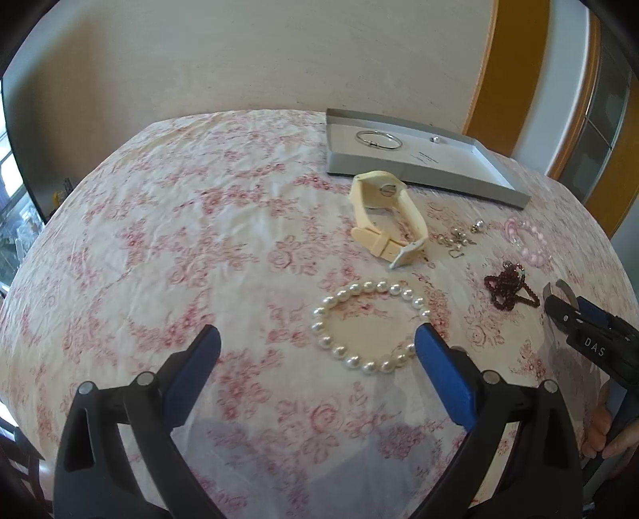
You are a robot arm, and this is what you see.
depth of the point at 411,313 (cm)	15.2
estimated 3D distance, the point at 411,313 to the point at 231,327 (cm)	11.5
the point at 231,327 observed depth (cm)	13.6
